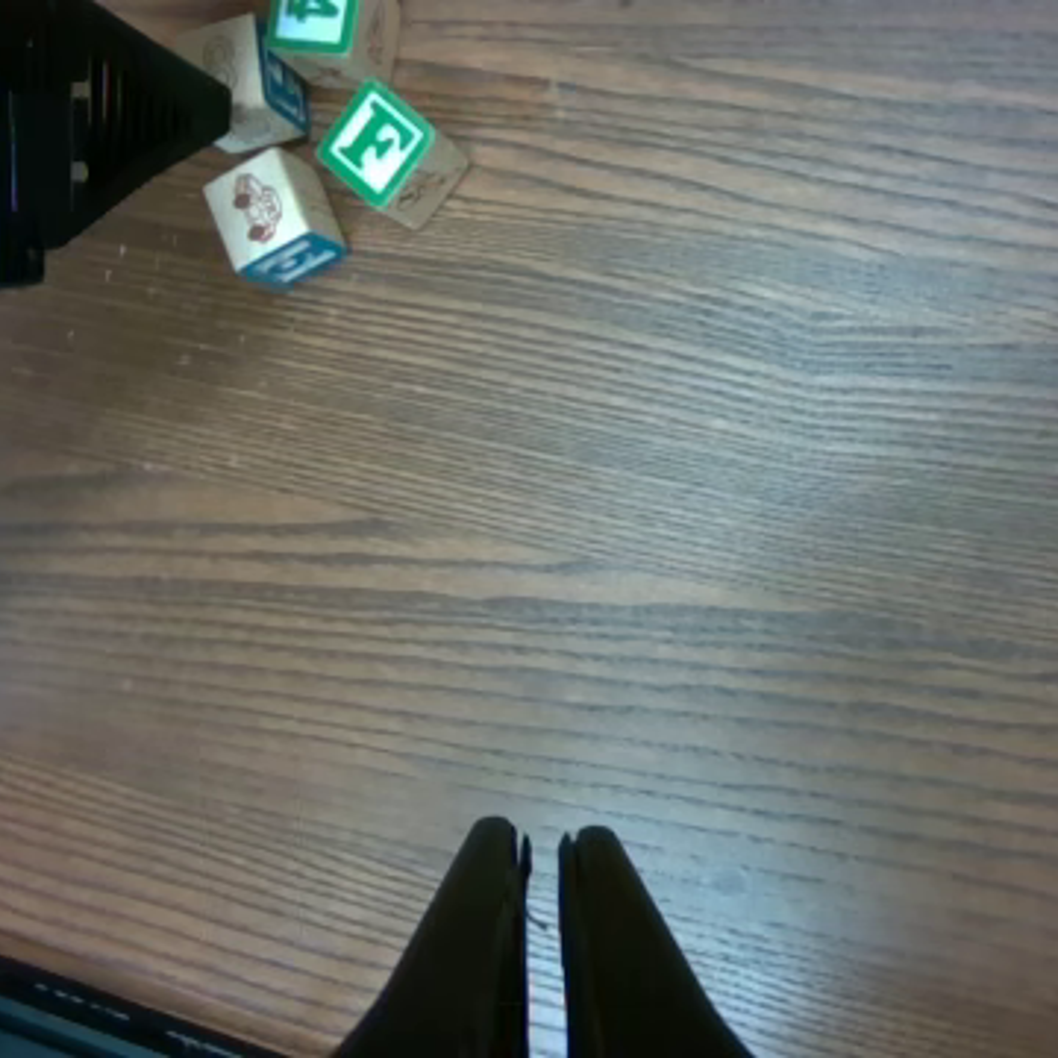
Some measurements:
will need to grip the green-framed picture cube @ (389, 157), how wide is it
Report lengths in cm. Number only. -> 4.0
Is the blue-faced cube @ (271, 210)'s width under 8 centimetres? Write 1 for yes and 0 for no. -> 1
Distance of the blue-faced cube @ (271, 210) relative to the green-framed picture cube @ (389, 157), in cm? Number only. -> 4.3
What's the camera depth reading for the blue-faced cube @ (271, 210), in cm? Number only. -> 30.2
